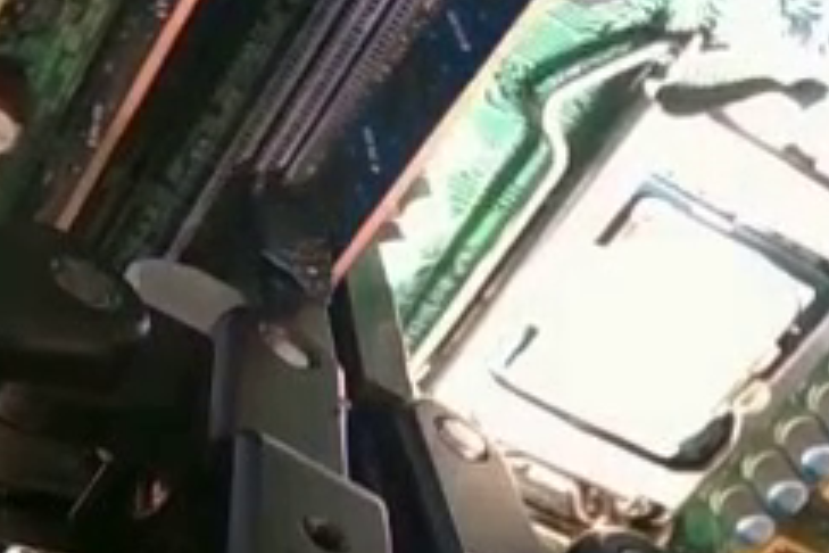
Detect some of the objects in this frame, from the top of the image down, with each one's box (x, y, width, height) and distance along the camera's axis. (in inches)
- cylindrical capacitor: [740, 451, 72, 64], 7.9 in
- cylindrical capacitor: [710, 485, 68, 61], 8.0 in

